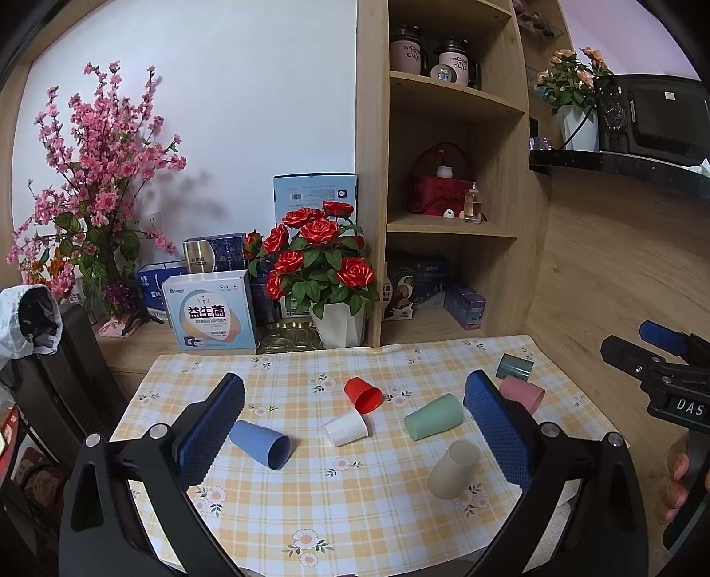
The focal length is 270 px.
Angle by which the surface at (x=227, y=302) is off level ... 90°
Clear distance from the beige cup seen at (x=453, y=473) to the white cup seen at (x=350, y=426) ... 144 millimeters
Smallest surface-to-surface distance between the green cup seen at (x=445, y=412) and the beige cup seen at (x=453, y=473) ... 87 millimeters
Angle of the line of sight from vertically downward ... 67°
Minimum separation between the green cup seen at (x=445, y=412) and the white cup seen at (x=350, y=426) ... 77 millimeters
